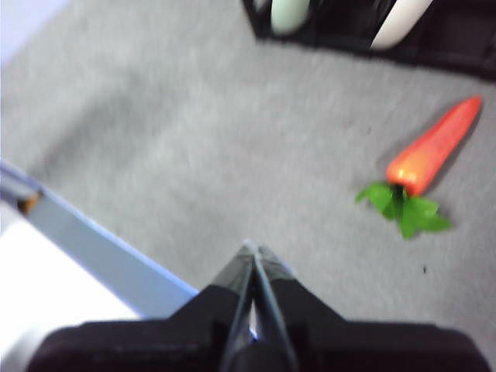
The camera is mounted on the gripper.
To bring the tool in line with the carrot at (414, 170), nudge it right.
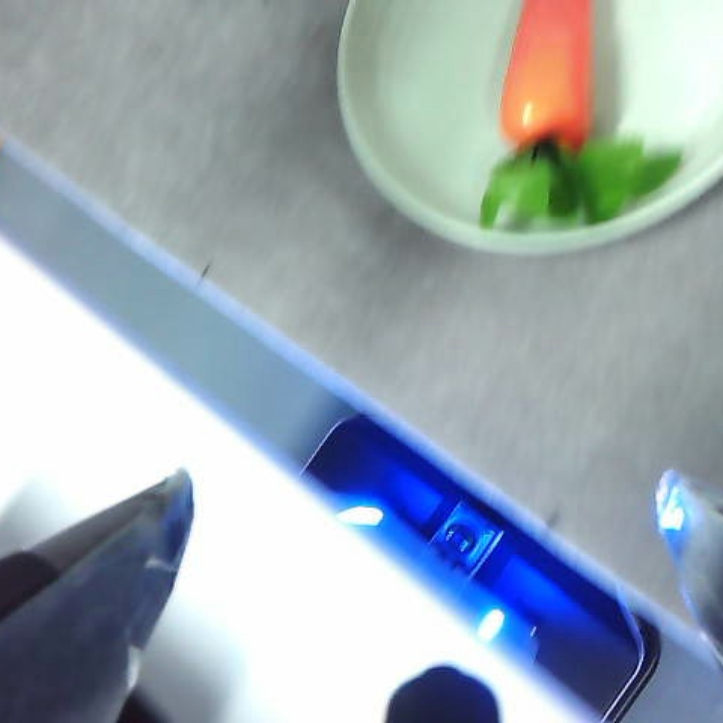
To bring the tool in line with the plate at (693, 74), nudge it right.
